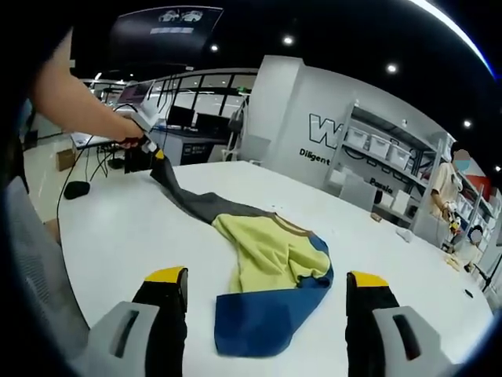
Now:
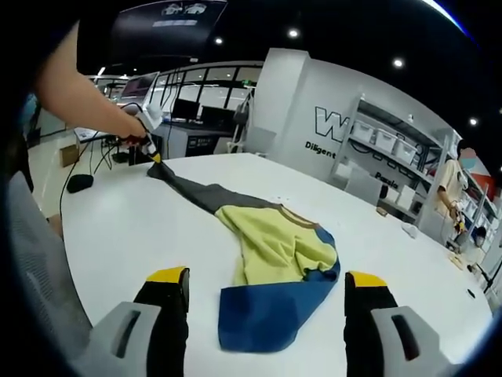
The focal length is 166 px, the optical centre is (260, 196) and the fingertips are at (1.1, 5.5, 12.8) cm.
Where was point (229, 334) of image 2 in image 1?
[225, 339]
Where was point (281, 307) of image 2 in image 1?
[275, 313]
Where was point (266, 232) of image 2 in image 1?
[260, 241]
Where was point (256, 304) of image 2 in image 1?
[251, 310]
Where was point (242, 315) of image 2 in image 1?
[238, 321]
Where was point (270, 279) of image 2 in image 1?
[264, 286]
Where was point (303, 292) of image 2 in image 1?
[297, 299]
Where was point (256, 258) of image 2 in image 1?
[251, 266]
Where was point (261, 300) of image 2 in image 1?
[256, 307]
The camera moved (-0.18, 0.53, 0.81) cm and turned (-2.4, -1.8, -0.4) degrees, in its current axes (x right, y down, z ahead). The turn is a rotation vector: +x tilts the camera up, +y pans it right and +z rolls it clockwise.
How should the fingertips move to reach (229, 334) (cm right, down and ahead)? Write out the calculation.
Same point in image 1: (225, 339)
Lens distortion: too large to triangulate
Estimated depth ~ 14.1 cm
Right of the camera ~ -3.7 cm
Down from the camera ~ 15.9 cm
Offset = (right, down, depth) - fingertips = (-3.7, 15.9, 14.1) - (1.1, 5.5, 12.8) = (-4.8, 10.4, 1.3) cm
Between the fingers? no
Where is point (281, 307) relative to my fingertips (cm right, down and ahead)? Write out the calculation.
Same point in image 1: (275, 313)
Lens distortion: too large to triangulate
Estimated depth ~ 17.1 cm
Right of the camera ~ 2.5 cm
Down from the camera ~ 13.6 cm
Offset = (right, down, depth) - fingertips = (2.5, 13.6, 17.1) - (1.1, 5.5, 12.8) = (1.4, 8.1, 4.3) cm
Between the fingers? no
